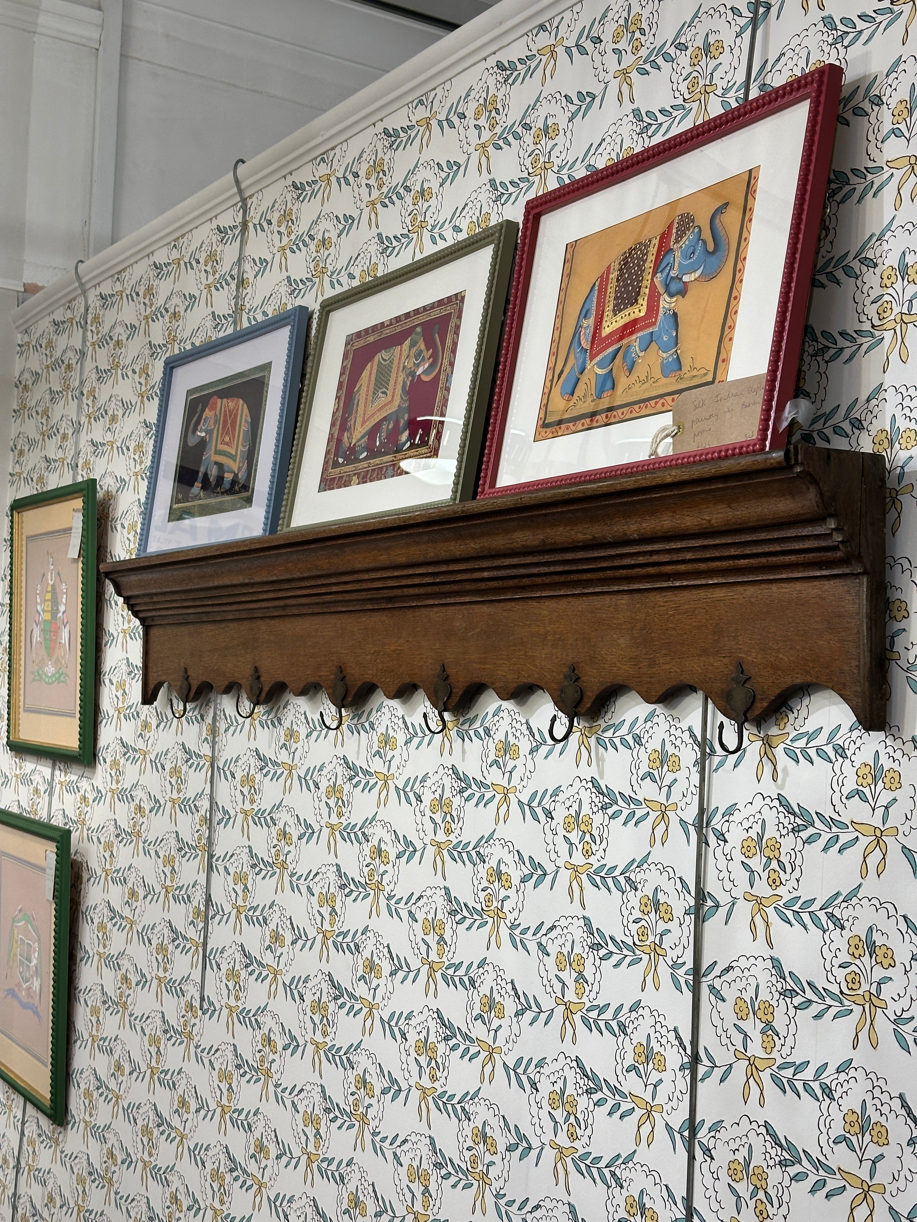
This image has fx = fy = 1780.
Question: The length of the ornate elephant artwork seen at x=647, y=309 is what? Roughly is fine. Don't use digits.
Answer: Thirty centimetres.

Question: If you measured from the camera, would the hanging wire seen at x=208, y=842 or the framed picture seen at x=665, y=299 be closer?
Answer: The framed picture.

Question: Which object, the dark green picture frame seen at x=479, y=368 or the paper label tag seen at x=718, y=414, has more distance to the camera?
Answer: The dark green picture frame.

